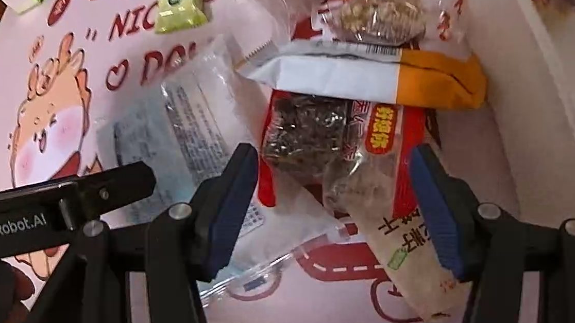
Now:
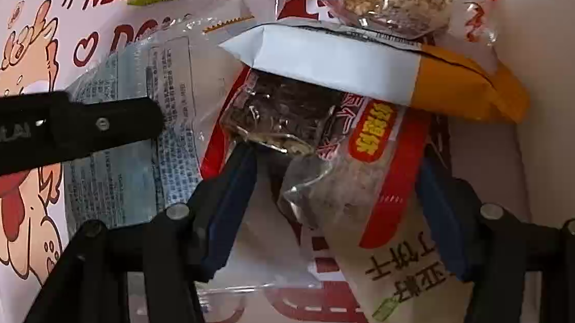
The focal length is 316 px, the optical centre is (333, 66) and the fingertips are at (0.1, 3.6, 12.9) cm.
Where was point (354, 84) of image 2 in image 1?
[354, 93]
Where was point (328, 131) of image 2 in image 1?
[347, 138]
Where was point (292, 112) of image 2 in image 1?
[316, 128]
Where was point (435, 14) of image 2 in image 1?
[413, 23]
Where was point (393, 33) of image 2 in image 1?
[382, 42]
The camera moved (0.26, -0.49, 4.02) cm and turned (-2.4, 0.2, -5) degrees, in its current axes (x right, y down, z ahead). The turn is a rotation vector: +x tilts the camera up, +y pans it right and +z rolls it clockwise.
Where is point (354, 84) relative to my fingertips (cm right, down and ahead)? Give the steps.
Same point in image 1: (354, 93)
Lens distortion: small
With the camera's turn undone = (354, 93) rotated by (2.4, -0.2, 5) degrees = (351, 81)
Parallax in x = 351 - 354 = -3 px, too small to triangulate
Estimated depth ~ 11.1 cm
Right of the camera = (x - centre x) * depth / focal length = (354 - 333) * 11.1 / 316 = 0.7 cm
Down from the camera = (y - centre y) * depth / focal length = (84 - 66) * 11.1 / 316 = 0.6 cm
From the fingertips = (right, down, depth) - fingertips = (0.7, 0.6, 11.1) - (0.1, 3.6, 12.9) = (0.6, -3.0, -1.8) cm
Between the fingers? no
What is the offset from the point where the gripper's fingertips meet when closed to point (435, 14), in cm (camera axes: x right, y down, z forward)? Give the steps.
Same point in image 1: (413, 23)
Lens distortion: small
With the camera's turn undone = (413, 23) rotated by (2.4, -0.2, 5) degrees = (416, 17)
Parallax in x = 416 - 435 = -19 px
Pixels from centre = 416 - 333 = 83 px
Depth = (focal length * move right - pixels from centre * move ahead) / parallax = (316 * 0.26 - 83 * 4.02) / (-19) = (82.16 - 333.66) / (-19) = -251.5 / (-19) = 13.2 cm
Right of the camera ~ 4.5 cm
Down from the camera ~ -2.3 cm
From the fingertips = (right, down, depth) - fingertips = (4.5, -2.3, 13.2) - (0.1, 3.6, 12.9) = (4.4, -5.9, 0.3) cm
Between the fingers? no
